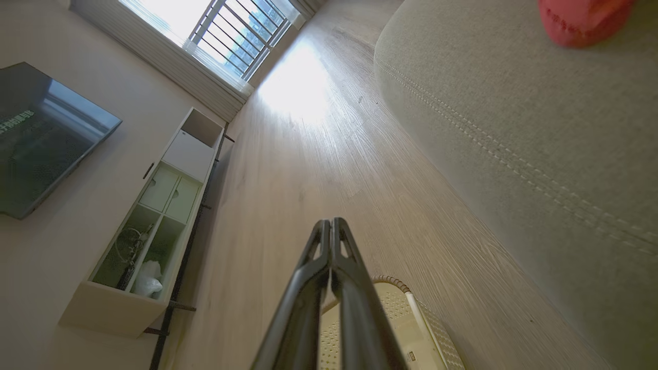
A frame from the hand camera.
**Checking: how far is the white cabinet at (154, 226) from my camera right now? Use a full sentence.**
The camera is separated from the white cabinet at (154, 226) by 4.7 ft.

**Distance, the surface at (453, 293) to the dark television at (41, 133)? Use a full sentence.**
Taking depth into account, the surface at (453, 293) and the dark television at (41, 133) are 7.6 ft apart.

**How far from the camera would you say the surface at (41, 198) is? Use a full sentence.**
The surface at (41, 198) appears at a camera distance of 4.2 ft.

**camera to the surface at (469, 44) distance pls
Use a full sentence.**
From the lens, the surface at (469, 44) is about 0.7 ft away.

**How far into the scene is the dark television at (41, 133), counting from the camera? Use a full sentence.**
The dark television at (41, 133) has a depth from the camera of 4.9 ft.

